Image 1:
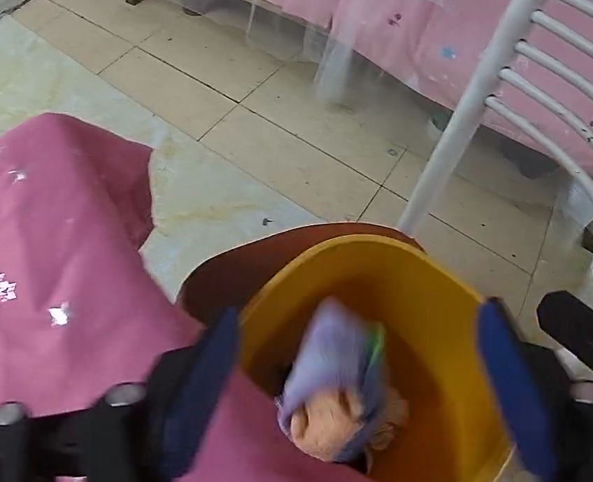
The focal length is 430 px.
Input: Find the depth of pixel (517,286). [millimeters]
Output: 1065
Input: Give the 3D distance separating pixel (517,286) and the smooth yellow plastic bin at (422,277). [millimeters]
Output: 868
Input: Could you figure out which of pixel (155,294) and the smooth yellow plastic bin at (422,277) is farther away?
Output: smooth yellow plastic bin at (422,277)
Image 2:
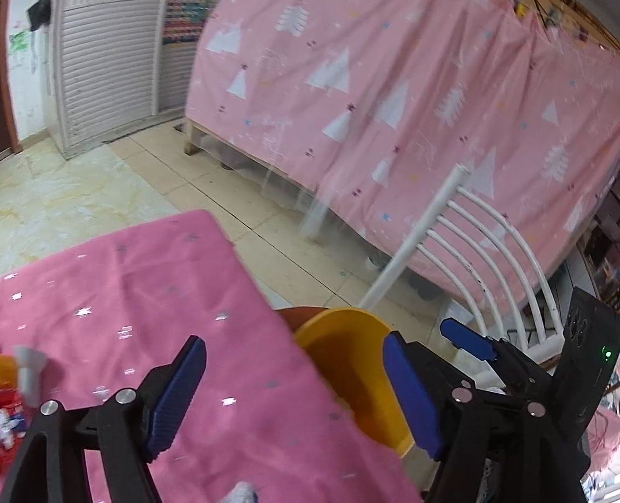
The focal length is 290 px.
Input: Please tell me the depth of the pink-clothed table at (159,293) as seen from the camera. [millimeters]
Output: 231
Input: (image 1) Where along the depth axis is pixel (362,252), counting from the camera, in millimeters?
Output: 356
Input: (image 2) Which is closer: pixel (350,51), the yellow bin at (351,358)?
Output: yellow bin at (351,358)
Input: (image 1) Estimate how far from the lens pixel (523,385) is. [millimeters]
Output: 79
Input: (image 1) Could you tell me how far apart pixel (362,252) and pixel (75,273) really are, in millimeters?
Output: 231
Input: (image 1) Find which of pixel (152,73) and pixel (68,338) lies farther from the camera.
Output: pixel (152,73)
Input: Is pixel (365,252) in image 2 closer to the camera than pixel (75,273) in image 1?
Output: nope
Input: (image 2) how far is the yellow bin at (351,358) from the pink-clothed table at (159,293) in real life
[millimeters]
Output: 379
